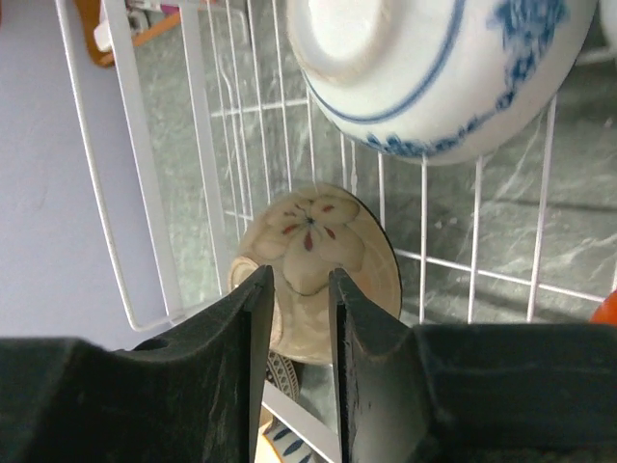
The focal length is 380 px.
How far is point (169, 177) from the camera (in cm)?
54.9
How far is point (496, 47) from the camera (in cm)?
10.9
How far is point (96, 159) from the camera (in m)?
0.633
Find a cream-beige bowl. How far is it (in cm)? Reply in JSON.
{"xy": [318, 231], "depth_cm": 19.6}
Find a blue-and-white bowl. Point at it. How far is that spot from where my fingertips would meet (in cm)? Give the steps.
Where the fingertips would meet: at (307, 271), depth ≈ 14.9 cm
Blue-and-white bowl: at (436, 82), depth ≈ 11.9 cm
Forward = object depth - fingertip depth = 11.9 - 14.9 = -3.0 cm
Right of the fingertips ≈ 4.1 cm
Down from the fingertips ≈ -6.3 cm
Straight-line distance = √(forward² + right² + down²) = √((-3.0)² + 4.1² + (-6.3)²) = 8.1 cm
